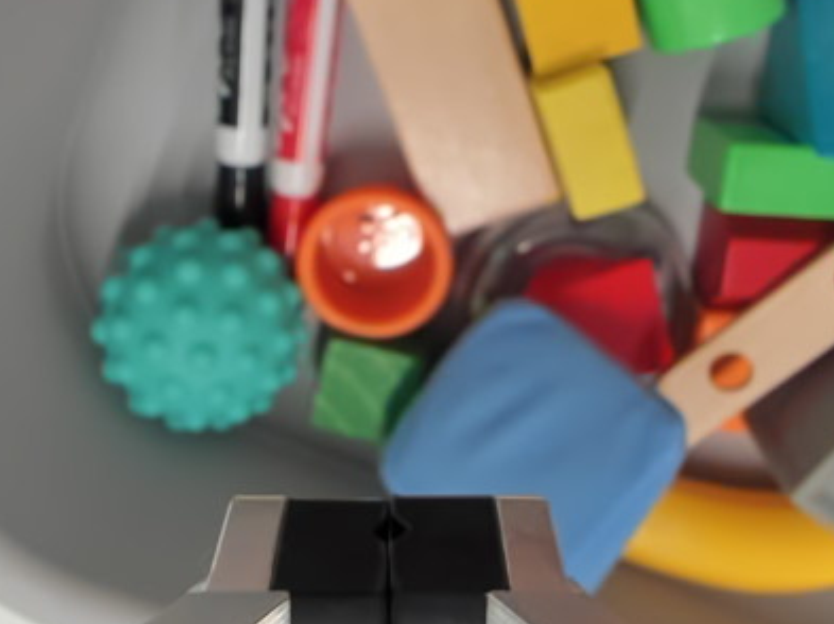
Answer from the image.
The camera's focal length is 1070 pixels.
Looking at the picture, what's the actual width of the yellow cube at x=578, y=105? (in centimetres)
2.4
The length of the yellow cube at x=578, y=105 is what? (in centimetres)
4.5
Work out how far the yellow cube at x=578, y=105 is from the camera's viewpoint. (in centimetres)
32.4
